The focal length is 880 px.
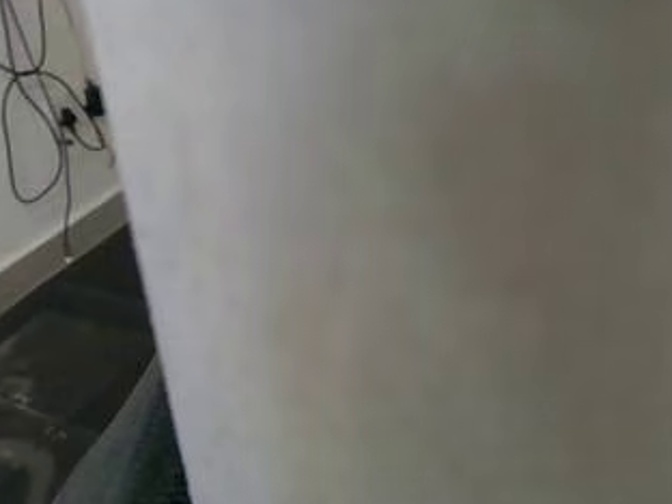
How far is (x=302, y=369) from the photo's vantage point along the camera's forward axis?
5.4cm

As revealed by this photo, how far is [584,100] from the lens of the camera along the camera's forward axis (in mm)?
43

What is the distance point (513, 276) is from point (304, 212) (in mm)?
12

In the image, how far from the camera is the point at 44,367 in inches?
14.18

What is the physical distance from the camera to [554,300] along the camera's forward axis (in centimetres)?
4.9

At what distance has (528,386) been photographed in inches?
2.02

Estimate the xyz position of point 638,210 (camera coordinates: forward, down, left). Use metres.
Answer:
(0.046, -0.002, -0.016)

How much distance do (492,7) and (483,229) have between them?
0.040 feet

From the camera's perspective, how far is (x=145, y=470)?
6.8 centimetres

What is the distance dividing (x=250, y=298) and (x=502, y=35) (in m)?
0.022

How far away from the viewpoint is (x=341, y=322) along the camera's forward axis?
52 millimetres

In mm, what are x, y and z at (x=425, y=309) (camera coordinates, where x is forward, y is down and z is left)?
(50, 3, -5)

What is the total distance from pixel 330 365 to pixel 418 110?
0.017m

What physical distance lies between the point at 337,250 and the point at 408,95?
1.0 cm

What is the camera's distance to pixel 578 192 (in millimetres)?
46

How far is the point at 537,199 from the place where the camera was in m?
0.046

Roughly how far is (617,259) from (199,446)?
29 mm

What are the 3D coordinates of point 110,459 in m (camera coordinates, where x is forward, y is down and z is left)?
(0.069, 0.016, 0.017)
